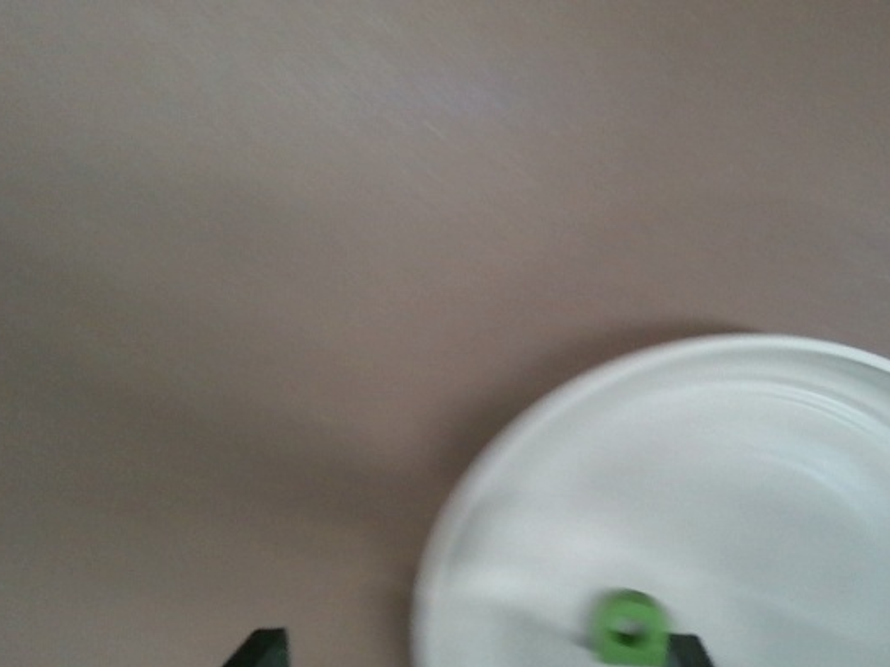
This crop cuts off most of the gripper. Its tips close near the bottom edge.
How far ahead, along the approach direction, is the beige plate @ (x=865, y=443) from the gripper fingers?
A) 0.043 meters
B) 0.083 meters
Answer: A) 0.043 meters
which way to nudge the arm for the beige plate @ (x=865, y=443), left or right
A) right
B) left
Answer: A) right
